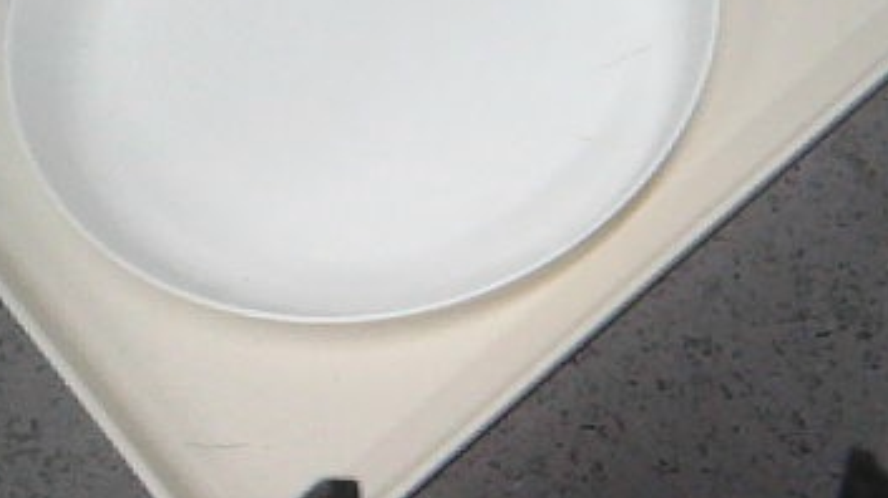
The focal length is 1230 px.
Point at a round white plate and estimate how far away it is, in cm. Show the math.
Location: (363, 26)
Endpoints: (8, 30), (715, 30)
Apparent size = 715 - 8 = 707 px
Physical size ≈ 18.4 cm
Depth = focal length × physical size / apparent size = 1230 × 18.4 / 707 = 32.0 cm
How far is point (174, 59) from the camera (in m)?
0.34
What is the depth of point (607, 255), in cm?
30.7
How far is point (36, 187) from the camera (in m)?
0.32
